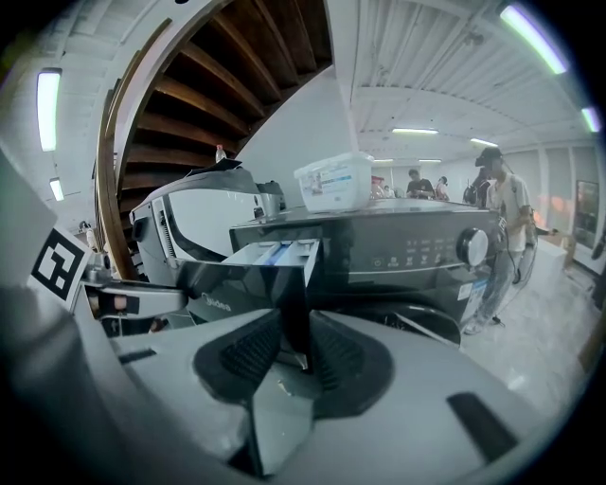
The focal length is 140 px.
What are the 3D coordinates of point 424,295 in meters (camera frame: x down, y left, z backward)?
(0.093, -0.221, -0.195)

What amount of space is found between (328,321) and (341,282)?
16.1cm

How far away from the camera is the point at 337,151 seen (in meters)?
1.389

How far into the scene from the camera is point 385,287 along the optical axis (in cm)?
21.4

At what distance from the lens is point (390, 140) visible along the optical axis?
298.2 centimetres

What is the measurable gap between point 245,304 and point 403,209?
26.2cm

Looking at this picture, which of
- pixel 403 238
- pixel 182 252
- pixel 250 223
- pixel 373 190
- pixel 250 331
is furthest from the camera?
pixel 373 190

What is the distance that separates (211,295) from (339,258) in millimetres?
187

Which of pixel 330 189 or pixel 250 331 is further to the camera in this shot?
pixel 330 189

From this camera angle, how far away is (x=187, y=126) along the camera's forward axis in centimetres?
80.3

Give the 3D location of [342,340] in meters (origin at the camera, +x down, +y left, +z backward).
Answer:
(0.057, -0.025, -0.071)

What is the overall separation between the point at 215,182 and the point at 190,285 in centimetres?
46.3

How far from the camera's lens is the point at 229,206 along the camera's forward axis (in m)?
0.497

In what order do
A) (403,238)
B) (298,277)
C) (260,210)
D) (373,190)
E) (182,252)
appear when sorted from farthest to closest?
(373,190) > (260,210) > (182,252) > (403,238) > (298,277)

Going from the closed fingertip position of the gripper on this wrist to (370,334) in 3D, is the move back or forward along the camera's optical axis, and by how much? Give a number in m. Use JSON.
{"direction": "back", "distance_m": 0.044}

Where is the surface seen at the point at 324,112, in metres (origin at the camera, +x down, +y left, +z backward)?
(-1.431, -0.278, -1.245)

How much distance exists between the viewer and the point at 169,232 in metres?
0.444

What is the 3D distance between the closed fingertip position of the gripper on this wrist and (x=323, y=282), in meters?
0.153

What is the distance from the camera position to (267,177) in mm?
1524

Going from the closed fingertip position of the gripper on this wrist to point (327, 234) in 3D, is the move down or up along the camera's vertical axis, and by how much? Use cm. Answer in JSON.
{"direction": "up", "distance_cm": 6.5}

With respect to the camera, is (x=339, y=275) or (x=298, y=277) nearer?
(x=298, y=277)

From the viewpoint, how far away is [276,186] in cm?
124.7

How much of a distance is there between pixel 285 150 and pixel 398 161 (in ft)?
13.280

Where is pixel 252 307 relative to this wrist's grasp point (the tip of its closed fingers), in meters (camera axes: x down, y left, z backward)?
(0.004, 0.034, -0.009)

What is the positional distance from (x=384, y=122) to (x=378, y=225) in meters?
3.930

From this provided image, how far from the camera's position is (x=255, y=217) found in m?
0.629

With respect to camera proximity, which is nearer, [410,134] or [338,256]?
[338,256]
